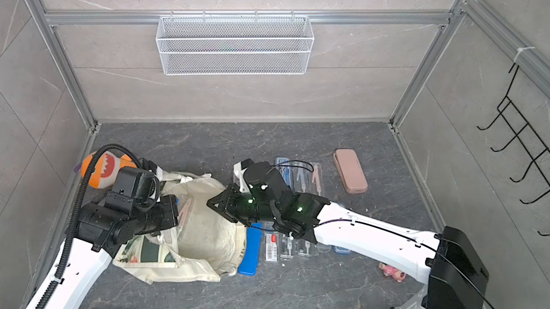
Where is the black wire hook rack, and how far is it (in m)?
(507, 111), 0.788 m
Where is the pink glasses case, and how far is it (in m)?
(354, 179), 1.044 m
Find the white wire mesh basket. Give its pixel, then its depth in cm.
(257, 40), 92.5 cm
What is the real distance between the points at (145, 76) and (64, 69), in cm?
25.5
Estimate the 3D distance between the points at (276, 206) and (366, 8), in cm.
69.1
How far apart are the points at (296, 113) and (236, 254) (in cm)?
63.6
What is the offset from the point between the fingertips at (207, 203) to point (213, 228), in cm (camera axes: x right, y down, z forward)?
0.7, 9.1, 12.4
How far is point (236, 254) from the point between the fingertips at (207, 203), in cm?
16.8
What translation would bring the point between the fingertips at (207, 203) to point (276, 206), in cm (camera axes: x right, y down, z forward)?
13.9, -2.5, -17.1
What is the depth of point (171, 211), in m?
0.644
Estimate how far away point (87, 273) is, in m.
0.451
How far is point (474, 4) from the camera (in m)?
0.854
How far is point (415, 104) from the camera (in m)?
1.178
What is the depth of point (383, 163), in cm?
111.2
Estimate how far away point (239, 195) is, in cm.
69.0
